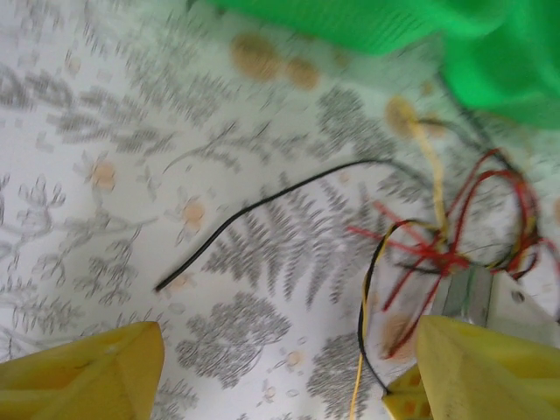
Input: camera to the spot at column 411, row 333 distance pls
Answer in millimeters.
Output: 282 millimeters
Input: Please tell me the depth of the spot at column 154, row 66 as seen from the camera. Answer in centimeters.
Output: 22.6 centimeters
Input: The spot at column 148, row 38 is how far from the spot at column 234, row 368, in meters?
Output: 0.226 meters
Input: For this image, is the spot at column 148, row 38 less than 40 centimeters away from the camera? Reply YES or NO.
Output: YES
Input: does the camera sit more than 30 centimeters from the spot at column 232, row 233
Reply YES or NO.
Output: NO
